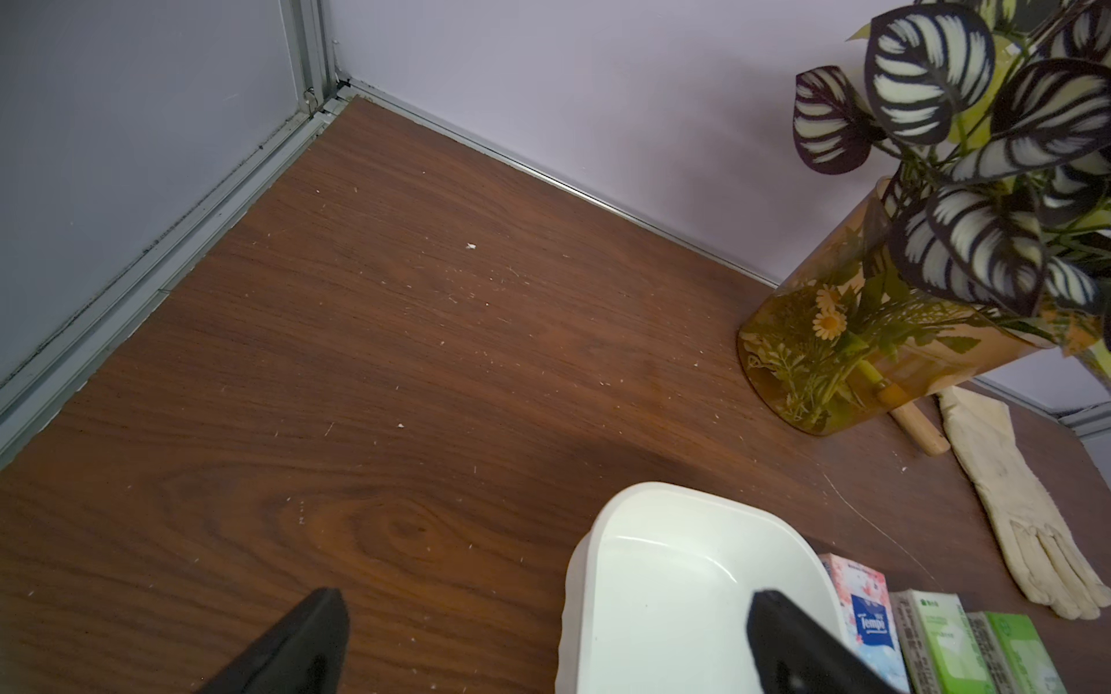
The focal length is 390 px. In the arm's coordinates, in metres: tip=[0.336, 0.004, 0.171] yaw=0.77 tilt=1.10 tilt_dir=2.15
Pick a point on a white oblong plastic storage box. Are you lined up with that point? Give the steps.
White oblong plastic storage box: at (673, 560)
Going straight down, the gripper lands at: (456, 633)
Error right in the picture ~ 0.142 m
Error up in the picture ~ 0.042 m
Picture right, in the arm's axes = (cos(yaw), sin(yaw)) = (cos(0.77), sin(0.77)) = (0.718, 0.696)
Picture up, in the arm's axes = (-sin(yaw), cos(yaw)) = (-0.696, 0.718)
Move = error right * picture right + error up * picture up = 0.142 * (0.718, 0.696) + 0.042 * (-0.696, 0.718) = (0.073, 0.129) m
Goal = tip + move = (0.336, 0.004) + (0.073, 0.129) = (0.409, 0.133) m
Distance to move = sqrt(0.073**2 + 0.129**2) = 0.148 m
Lined up (within 0.02 m)? 0.148 >= 0.02, so no
